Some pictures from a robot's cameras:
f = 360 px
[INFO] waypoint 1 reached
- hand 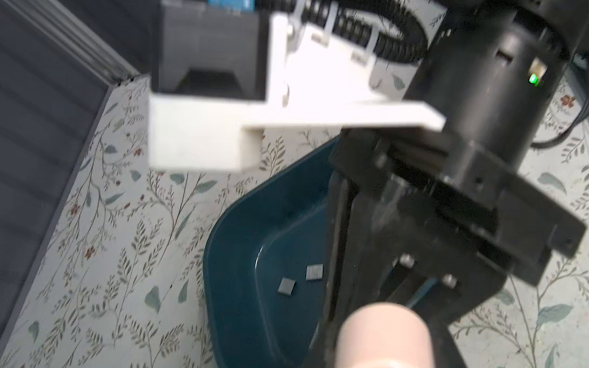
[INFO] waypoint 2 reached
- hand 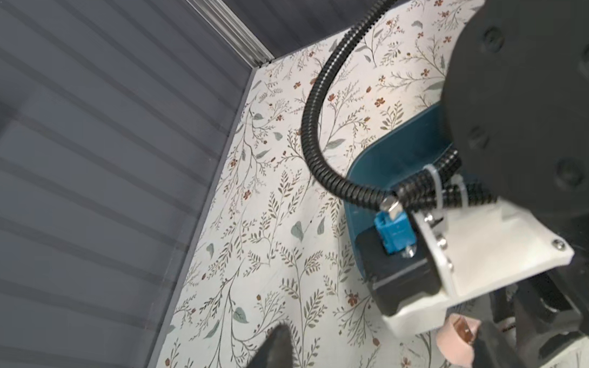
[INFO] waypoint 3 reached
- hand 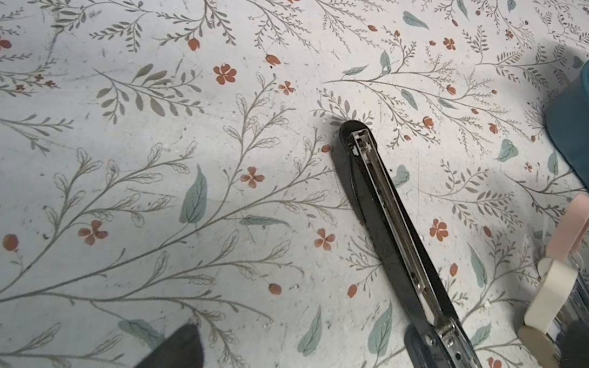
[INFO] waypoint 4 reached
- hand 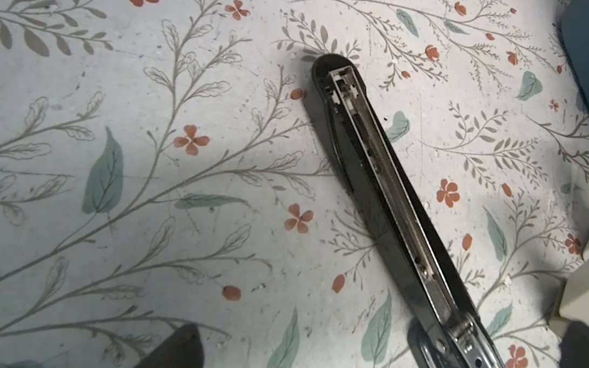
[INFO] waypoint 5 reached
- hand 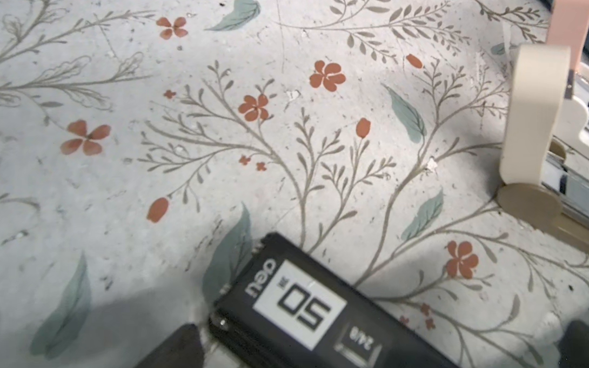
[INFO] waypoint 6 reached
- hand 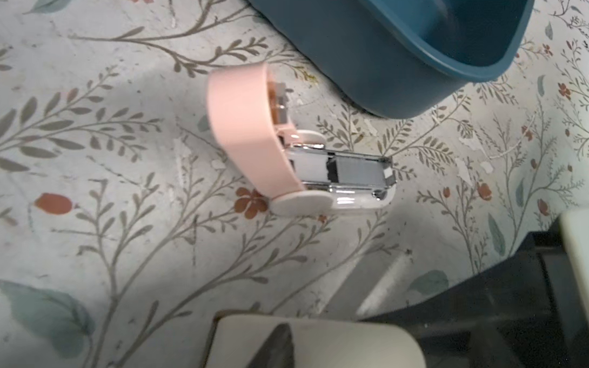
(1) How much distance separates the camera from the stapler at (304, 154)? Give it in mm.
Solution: About 153 millimetres.
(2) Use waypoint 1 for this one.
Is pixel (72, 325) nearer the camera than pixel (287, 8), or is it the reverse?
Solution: Pixel (287, 8).
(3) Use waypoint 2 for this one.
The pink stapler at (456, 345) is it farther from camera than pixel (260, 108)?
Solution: No.
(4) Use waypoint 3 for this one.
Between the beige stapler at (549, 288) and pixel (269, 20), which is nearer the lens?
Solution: The beige stapler at (549, 288).
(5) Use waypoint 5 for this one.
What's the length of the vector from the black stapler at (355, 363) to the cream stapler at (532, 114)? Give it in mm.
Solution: About 86 millimetres.
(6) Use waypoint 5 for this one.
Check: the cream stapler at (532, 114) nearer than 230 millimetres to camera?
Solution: Yes.
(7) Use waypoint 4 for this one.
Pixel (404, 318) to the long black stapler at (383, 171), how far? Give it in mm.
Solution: About 75 millimetres.
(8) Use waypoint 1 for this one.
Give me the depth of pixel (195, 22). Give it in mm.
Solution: About 104 millimetres.
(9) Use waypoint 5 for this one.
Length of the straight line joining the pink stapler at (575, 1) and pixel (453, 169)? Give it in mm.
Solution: About 82 millimetres.
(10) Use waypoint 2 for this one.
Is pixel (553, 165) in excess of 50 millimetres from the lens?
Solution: Yes.
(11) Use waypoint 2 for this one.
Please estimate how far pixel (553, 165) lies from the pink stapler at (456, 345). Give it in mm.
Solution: About 156 millimetres.
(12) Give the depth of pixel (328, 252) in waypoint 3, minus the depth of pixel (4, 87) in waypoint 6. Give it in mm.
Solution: 104 millimetres.
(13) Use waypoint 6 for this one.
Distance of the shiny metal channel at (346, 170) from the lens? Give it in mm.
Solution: About 163 millimetres.
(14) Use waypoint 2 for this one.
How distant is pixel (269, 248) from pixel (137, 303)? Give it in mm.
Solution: About 220 millimetres.
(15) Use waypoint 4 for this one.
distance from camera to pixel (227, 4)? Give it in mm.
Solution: About 209 millimetres.
